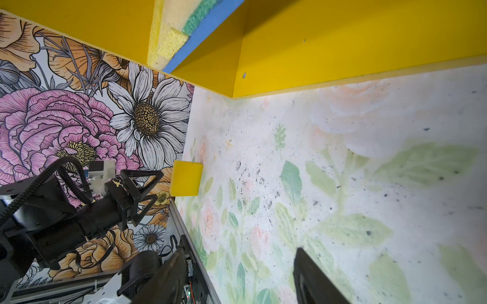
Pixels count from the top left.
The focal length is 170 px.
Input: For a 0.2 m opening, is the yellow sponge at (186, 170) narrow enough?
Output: yes
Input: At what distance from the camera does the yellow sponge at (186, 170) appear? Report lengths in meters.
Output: 0.436
